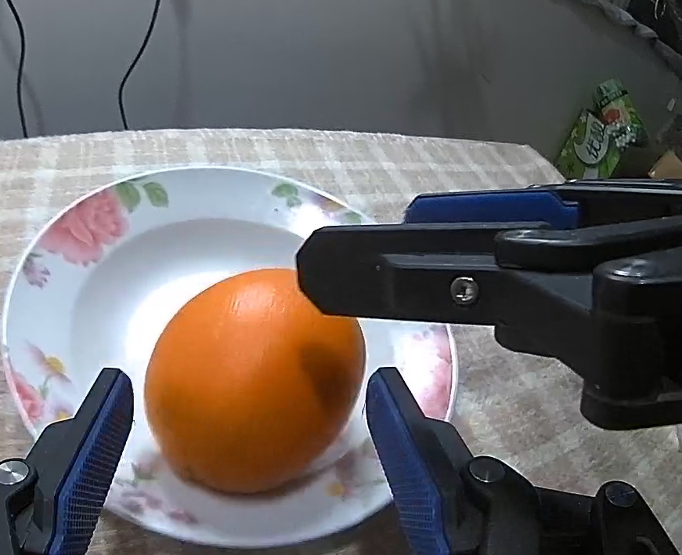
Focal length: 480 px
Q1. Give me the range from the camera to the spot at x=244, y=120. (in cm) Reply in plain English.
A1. Looking through the camera, the spot at x=244, y=120 is about 53.5 cm away.

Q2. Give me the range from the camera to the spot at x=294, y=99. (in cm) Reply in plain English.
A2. Looking through the camera, the spot at x=294, y=99 is about 54.3 cm away.

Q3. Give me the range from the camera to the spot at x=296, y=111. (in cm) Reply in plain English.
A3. Looking through the camera, the spot at x=296, y=111 is about 55.6 cm away.

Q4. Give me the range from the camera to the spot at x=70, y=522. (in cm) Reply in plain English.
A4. Looking through the camera, the spot at x=70, y=522 is about 6.7 cm away.

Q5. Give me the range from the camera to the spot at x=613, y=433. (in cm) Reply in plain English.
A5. Looking through the camera, the spot at x=613, y=433 is about 23.2 cm away.

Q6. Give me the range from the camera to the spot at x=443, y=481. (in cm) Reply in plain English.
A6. Looking through the camera, the spot at x=443, y=481 is about 8.3 cm away.

